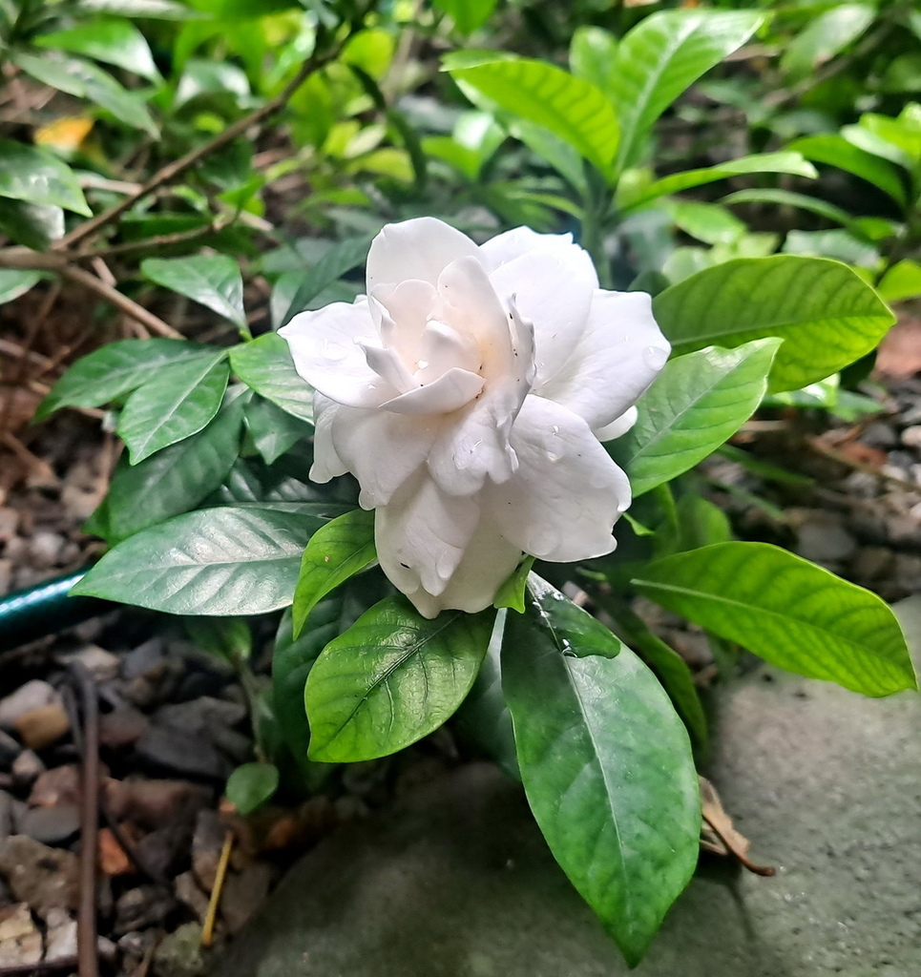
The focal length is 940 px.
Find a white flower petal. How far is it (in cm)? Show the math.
Pixel: (558, 487)
Endpoints: (538, 397), (572, 559)
Apparent size = sqrt((572 - 538)^2 + (559 - 397)^2) = 166 px
True size ≈ 3.4 cm
Distance from the camera = focal length * true size / apparent size = 940 * 3.4 / 166 = 19.3 cm
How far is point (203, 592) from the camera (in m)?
0.221
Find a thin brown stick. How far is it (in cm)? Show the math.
Pixel: (195, 155)
Endpoints: (57, 250), (335, 52)
Apparent size = sqrt((335 - 57)^2 + (250 - 52)^2) = 341 px
True size ≈ 12.7 cm
Distance from the camera = focal length * true size / apparent size = 940 * 12.7 / 341 = 35.0 cm
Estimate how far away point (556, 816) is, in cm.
19.6
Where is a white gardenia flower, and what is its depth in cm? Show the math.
Pixel: (477, 405)
Endpoints: (474, 610), (480, 246)
Apparent size = sqrt((480 - 474)^2 + (610 - 246)^2) = 364 px
True size ≈ 7.7 cm
Distance from the camera = focal length * true size / apparent size = 940 * 7.7 / 364 = 19.9 cm
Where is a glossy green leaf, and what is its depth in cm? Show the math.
Pixel: (601, 764)
Endpoints: (536, 579), (654, 934)
Apparent size = sqrt((654 - 536)^2 + (934 - 579)^2) = 374 px
True size ≈ 8.0 cm
Distance from the camera = focal length * true size / apparent size = 940 * 8.0 / 374 = 20.1 cm
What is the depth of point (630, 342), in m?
0.203
